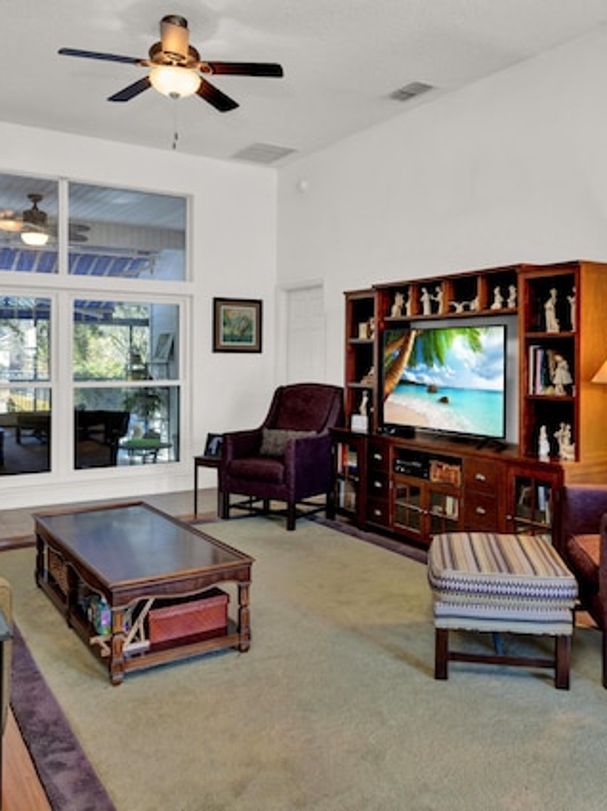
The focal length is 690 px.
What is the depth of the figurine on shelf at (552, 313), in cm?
406.2
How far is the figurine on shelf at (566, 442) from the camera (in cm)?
395.6
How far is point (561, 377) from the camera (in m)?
3.996
